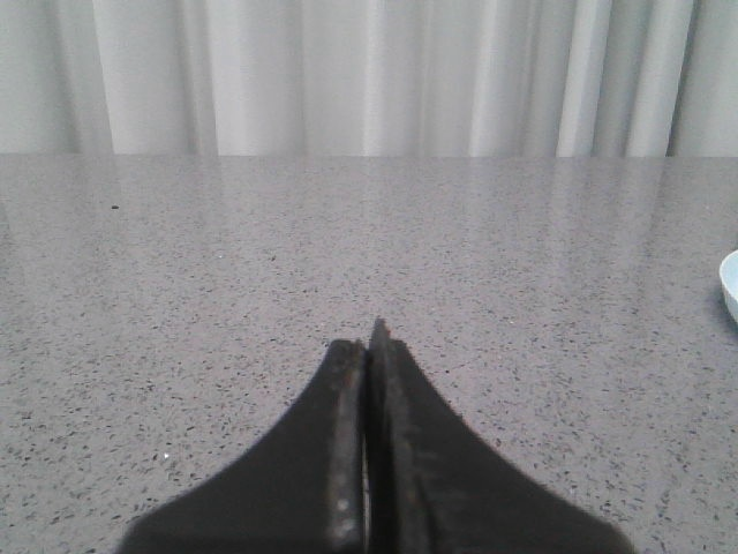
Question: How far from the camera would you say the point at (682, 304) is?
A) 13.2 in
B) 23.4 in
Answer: A)

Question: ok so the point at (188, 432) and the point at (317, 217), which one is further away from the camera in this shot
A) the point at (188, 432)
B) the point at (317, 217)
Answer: B)

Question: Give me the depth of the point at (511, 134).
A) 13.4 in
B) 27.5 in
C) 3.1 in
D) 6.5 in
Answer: B)

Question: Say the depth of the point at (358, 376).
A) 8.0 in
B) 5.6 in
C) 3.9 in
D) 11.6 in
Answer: C)

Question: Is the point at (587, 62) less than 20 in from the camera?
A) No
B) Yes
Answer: A)

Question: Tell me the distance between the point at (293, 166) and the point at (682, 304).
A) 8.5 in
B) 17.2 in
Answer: B)

